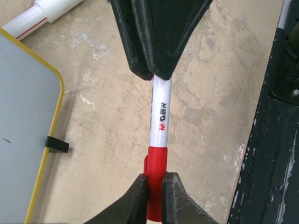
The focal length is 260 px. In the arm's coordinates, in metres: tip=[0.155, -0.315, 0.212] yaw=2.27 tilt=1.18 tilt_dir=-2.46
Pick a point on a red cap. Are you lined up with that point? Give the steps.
Red cap: at (155, 168)
Spot straight below the gripper: (160, 176)
Gap right in the picture: about -0.003 m
Gap up in the picture: about 0.003 m
Picture right, in the arm's axes = (cos(yaw), sin(yaw)) = (cos(2.27), sin(2.27)) = (-0.644, 0.765)
Picture up, in the arm's axes = (-sin(yaw), cos(yaw)) = (-0.765, -0.644)
Move = gap right * picture right + gap up * picture up = -0.003 * (-0.644, 0.765) + 0.003 * (-0.765, -0.644) = (0.000, -0.004) m
Target = tip + move = (0.155, -0.315) + (0.000, -0.004) = (0.155, -0.319) m
Distance to move = sqrt(0.000^2 + (-0.004)^2) = 0.004 m
Lined up (within 0.02 m)? 0.004 < 0.02, so yes
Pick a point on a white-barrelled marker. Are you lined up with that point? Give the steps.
White-barrelled marker: at (160, 110)
Spot straight below the gripper: (160, 176)
Gap right in the picture: about -0.002 m
Gap up in the picture: about 0.034 m
Picture right, in the arm's axes = (cos(yaw), sin(yaw)) = (cos(2.27), sin(2.27)) = (-0.644, 0.765)
Picture up, in the arm's axes = (-sin(yaw), cos(yaw)) = (-0.765, -0.644)
Move = gap right * picture right + gap up * picture up = -0.002 * (-0.644, 0.765) + 0.034 * (-0.765, -0.644) = (-0.025, -0.023) m
Target = tip + move = (0.155, -0.315) + (-0.025, -0.023) = (0.130, -0.338) m
Distance to move = sqrt((-0.025)^2 + (-0.023)^2) = 0.034 m
Lined up (within 0.02 m)? 0.034 >= 0.02, so no
